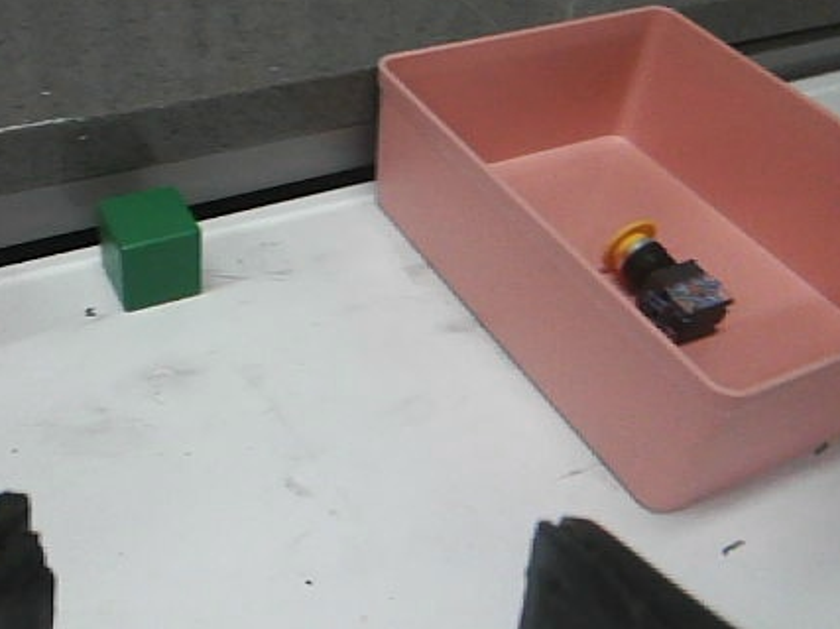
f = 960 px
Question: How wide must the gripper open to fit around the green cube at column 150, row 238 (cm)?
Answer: 6.0 cm

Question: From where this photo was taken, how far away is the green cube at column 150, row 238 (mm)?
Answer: 544 mm

